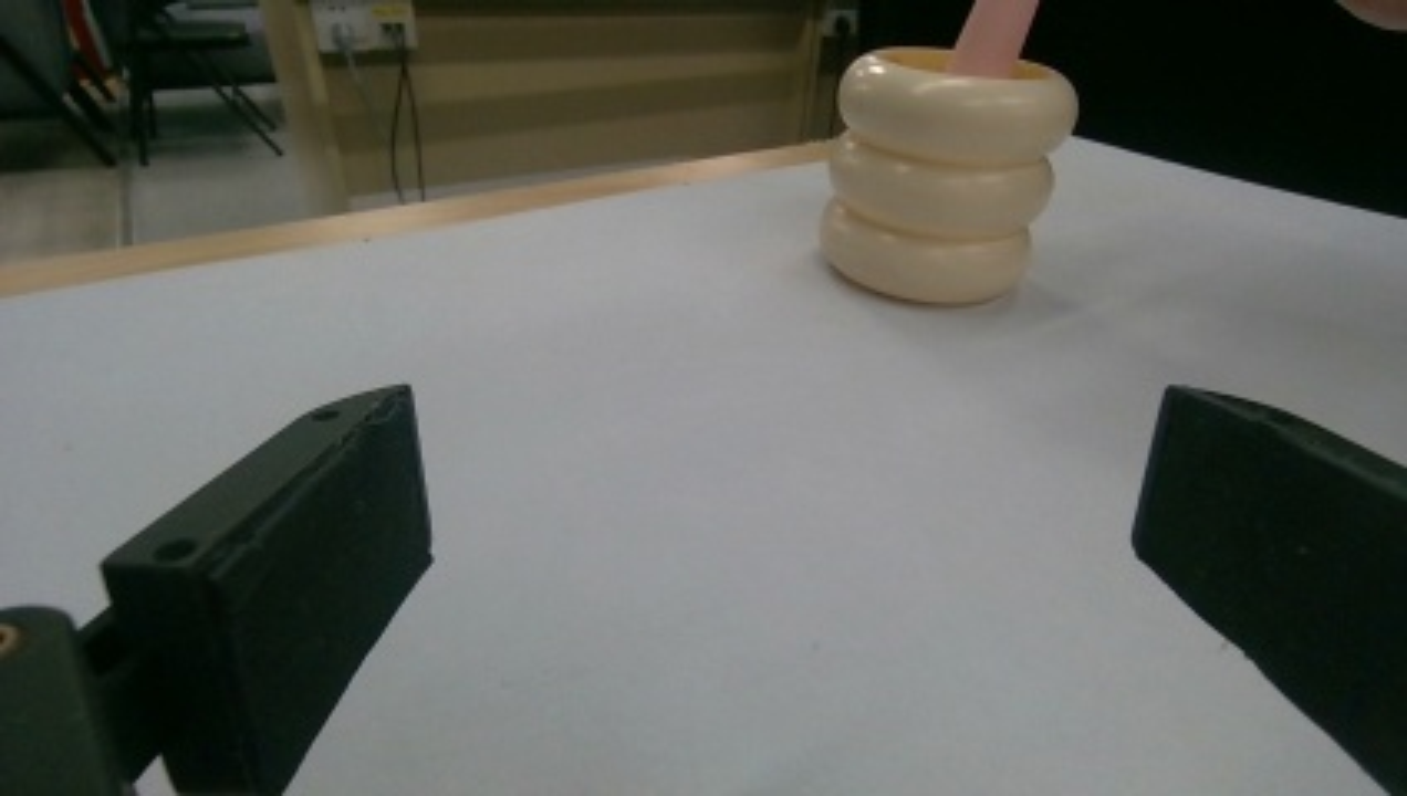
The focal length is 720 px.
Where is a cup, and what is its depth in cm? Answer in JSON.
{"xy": [940, 164], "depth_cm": 30.4}
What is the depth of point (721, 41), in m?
1.64
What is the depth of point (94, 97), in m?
2.81
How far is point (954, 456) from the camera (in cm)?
24.4
